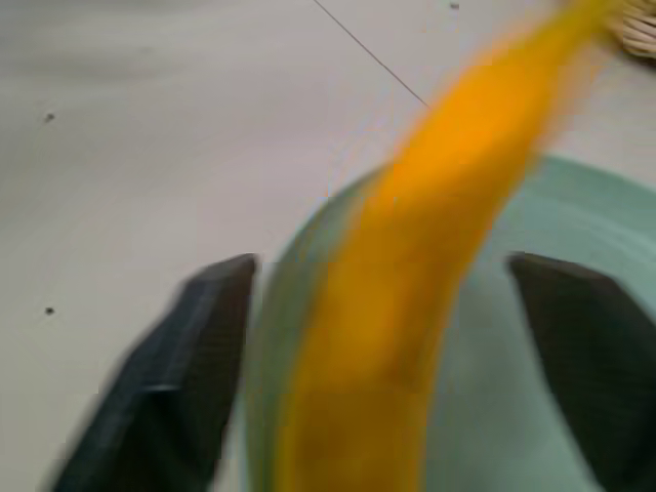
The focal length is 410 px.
Q: Of the two, point (639, 418) and point (624, 247), which one is farther back?
A: Point (624, 247)
Q: I want to know how far point (618, 289) is from the camera.
A: 2.9 in
Q: Quick one: depth of point (164, 374)?
A: 2.4 in
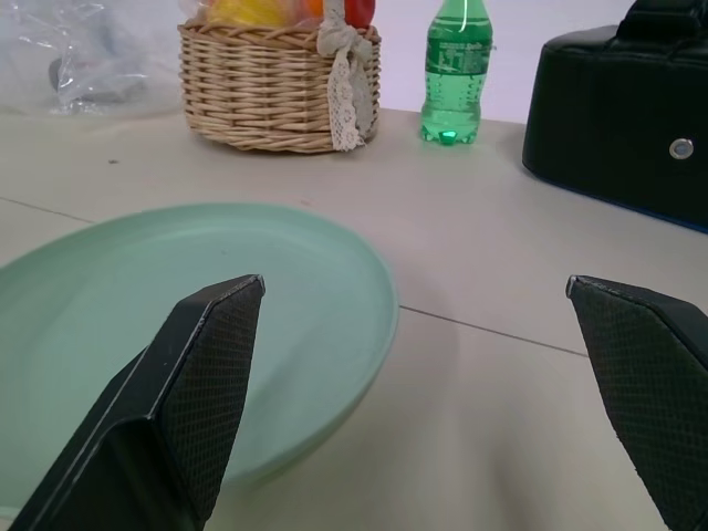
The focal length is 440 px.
Q: Of the two, point (462, 340) and point (294, 95), which one is farther back?
A: Point (294, 95)
Q: I want to know how far point (17, 350) is from the camera.
A: 7.2 in
Q: Quick one: depth of point (298, 77)?
A: 14.6 in
